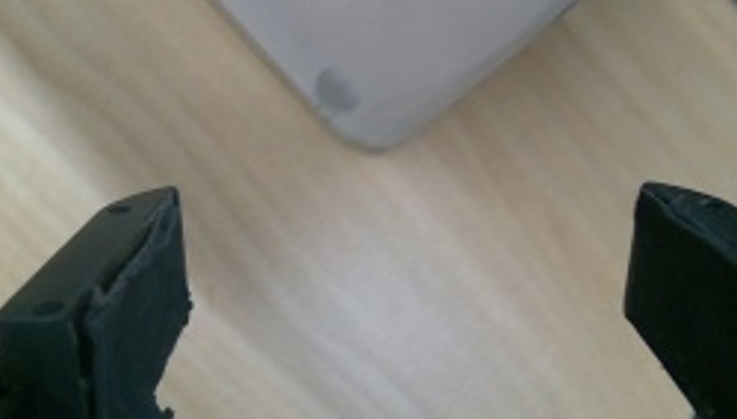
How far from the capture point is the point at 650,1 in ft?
1.21

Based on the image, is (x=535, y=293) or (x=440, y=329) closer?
(x=440, y=329)

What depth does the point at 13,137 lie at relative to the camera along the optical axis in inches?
8.05

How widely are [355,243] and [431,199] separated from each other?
0.133ft

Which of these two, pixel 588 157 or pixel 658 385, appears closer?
pixel 658 385

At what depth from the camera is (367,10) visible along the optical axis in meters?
0.20

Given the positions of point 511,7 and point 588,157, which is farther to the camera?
point 588,157

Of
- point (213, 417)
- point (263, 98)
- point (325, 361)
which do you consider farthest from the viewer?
point (263, 98)

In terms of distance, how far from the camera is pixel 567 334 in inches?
10.73

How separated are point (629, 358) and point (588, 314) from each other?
27mm

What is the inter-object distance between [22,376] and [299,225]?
0.17 meters

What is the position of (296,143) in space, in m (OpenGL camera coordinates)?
(-0.028, 0.026, -0.246)

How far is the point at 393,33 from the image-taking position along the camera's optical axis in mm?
199

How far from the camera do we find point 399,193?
0.849 feet

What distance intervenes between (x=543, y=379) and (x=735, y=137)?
0.20 metres

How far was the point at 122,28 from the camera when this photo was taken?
0.757 ft

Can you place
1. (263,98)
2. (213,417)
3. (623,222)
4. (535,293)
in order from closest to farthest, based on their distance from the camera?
1. (213,417)
2. (263,98)
3. (535,293)
4. (623,222)

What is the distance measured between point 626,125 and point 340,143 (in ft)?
0.53

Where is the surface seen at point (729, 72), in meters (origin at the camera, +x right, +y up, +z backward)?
(0.213, 0.081, -0.378)

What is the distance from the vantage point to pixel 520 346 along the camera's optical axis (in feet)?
0.86

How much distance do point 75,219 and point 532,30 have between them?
153mm

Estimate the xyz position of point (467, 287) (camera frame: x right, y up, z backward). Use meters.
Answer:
(0.039, -0.031, -0.259)

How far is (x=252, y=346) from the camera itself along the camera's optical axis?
0.22m
